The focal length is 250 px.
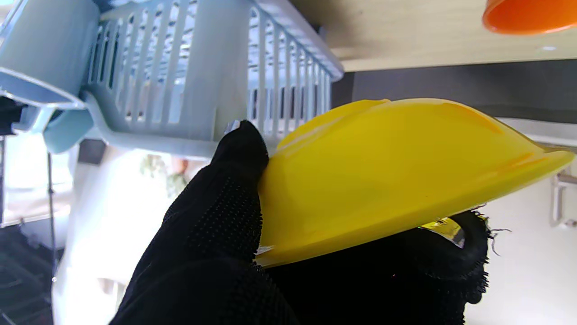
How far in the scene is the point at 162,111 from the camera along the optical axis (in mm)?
189

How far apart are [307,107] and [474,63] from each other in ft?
1.09

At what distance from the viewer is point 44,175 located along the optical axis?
7.762ft

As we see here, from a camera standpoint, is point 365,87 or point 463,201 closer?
point 463,201

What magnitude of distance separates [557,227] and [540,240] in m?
0.03

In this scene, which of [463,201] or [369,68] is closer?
[463,201]

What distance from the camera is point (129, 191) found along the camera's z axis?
0.91 metres

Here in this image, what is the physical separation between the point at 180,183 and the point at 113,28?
65.8 cm

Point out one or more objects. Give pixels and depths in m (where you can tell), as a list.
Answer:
- bowl (387, 180)
- rack (189, 77): 0.179 m

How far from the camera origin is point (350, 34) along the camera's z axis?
36.3 cm

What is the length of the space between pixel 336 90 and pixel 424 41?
24.2 centimetres

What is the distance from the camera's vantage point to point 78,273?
3.236 feet

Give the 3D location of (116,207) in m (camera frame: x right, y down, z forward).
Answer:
(-0.617, 0.151, 0.926)

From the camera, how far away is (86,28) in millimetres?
237

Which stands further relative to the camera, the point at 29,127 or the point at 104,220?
the point at 104,220

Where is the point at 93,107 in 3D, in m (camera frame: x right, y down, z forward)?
(-0.173, -0.055, 0.227)

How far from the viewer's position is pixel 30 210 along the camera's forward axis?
2.37 m

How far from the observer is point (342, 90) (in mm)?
580
